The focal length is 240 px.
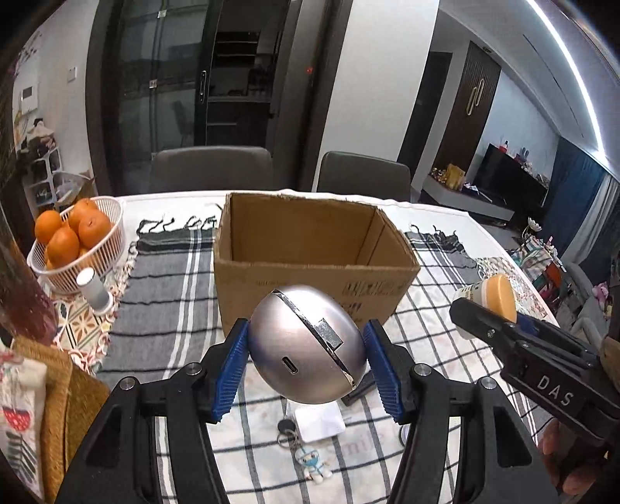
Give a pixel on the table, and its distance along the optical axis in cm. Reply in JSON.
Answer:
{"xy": [446, 341], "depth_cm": 36.6}

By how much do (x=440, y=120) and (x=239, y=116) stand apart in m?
2.579

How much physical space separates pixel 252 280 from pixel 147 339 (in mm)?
210

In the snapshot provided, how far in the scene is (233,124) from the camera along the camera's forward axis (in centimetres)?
271.9

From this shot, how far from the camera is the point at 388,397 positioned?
7.5 cm

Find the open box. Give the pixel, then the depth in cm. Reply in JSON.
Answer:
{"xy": [314, 256], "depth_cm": 40.8}

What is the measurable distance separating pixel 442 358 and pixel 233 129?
3.373 metres

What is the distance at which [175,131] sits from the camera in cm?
116.9

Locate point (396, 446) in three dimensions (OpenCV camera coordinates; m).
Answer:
(0.118, 0.240, 0.228)

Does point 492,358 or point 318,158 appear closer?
point 492,358

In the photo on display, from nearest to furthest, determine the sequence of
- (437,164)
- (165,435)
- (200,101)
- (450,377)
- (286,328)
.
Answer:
(286,328), (165,435), (450,377), (200,101), (437,164)

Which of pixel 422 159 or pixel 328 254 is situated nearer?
pixel 328 254

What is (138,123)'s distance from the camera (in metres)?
1.035

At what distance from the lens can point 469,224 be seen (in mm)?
786

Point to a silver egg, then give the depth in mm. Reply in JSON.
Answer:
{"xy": [306, 345], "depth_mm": 97}

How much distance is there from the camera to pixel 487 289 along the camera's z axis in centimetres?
11.8

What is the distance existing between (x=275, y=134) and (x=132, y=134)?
3.299ft

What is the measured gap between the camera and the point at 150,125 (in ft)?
3.546

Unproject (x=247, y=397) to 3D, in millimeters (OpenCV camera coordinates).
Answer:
(-74, 167, 258)

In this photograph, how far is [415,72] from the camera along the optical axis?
1058mm
